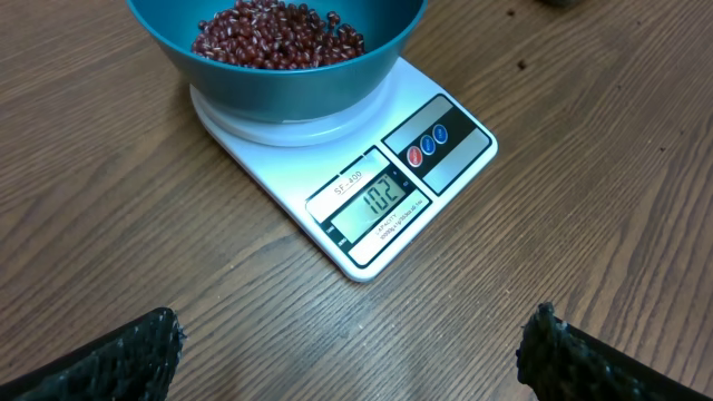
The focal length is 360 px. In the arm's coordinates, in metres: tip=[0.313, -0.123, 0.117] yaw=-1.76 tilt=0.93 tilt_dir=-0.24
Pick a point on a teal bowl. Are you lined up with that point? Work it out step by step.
Teal bowl: at (298, 95)
Spot straight below the gripper: (340, 360)
Gap right in the image ≈ -0.028 m
Gap up in the image ≈ 0.118 m
Image right, in the arm's axes = (cos(yaw), sin(yaw)) = (cos(-1.76), sin(-1.76)) = (-0.188, -0.982)
Image up, in the arm's axes = (-sin(yaw), cos(yaw)) = (0.982, -0.188)
Move = gap right × image right + gap up × image up = -0.028 × (-0.188, -0.982) + 0.118 × (0.982, -0.188) = (0.121, 0.005) m
Goal = tip + move = (0.313, -0.123) + (0.121, 0.005) = (0.434, -0.118) m
Length of the move = √(0.121² + 0.005²) = 0.121 m
Lined up (within 0.02 m)? 0.121 ≥ 0.02, so no
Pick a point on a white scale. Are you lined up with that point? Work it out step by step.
White scale: at (364, 168)
Spot straight below the gripper: (340, 360)
Gap right in the image ≈ 0.011 m
Gap up in the image ≈ 0.116 m
Image right, in the arm's axes = (cos(yaw), sin(yaw)) = (cos(-1.76), sin(-1.76)) = (-0.188, -0.982)
Image up, in the arm's axes = (-sin(yaw), cos(yaw)) = (0.982, -0.188)
Move = gap right × image right + gap up × image up = 0.011 × (-0.188, -0.982) + 0.116 × (0.982, -0.188) = (0.112, -0.033) m
Goal = tip + move = (0.313, -0.123) + (0.112, -0.033) = (0.425, -0.156) m
Length of the move = √(0.112² + (-0.033)²) = 0.117 m
Lined up (within 0.02 m)? 0.117 ≥ 0.02, so no
